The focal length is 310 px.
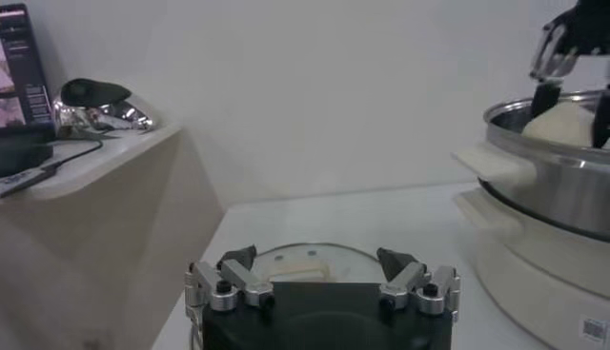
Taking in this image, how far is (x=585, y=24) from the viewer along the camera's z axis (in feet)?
0.922

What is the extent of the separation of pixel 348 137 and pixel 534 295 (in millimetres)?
430

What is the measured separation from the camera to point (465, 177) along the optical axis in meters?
0.691

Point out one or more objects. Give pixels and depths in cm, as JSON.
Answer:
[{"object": "steamer", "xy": [558, 181], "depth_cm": 26.1}]

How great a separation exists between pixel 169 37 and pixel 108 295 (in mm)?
704

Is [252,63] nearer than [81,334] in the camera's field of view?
Yes

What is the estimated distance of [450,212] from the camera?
580 millimetres

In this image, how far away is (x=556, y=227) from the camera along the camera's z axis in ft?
0.881

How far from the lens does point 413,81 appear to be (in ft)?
2.031

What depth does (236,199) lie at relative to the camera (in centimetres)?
73.1

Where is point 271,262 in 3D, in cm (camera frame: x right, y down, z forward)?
(-5.5, 13.5, 48.9)

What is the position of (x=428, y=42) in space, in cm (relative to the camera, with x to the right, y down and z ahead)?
(23.1, -25.4, 59.1)

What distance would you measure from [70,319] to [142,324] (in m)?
0.211

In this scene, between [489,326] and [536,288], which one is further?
[489,326]

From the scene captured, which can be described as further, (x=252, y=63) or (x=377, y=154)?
(x=377, y=154)

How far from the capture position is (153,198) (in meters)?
0.739

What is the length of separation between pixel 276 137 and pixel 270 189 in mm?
124

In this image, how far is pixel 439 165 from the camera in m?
0.680
